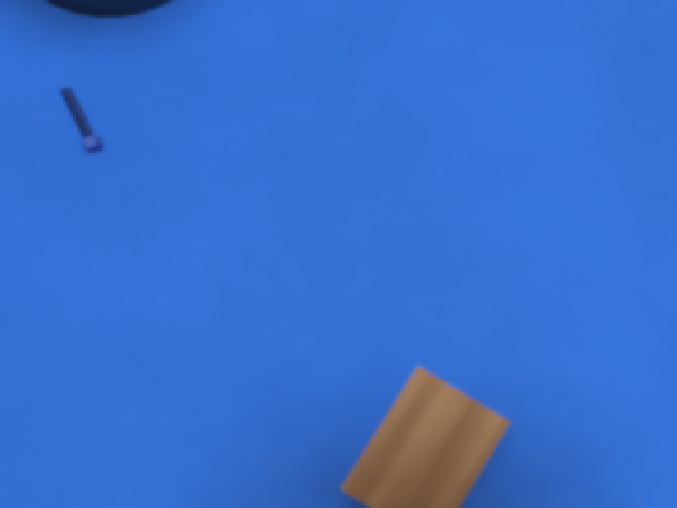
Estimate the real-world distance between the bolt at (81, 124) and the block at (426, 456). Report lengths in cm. 12.8cm
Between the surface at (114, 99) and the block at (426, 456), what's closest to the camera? the block at (426, 456)
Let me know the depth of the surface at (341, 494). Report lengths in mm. 227mm
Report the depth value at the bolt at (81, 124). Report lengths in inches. 9.9in
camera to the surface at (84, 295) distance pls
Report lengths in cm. 24.5cm
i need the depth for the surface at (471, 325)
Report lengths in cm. 23.4cm
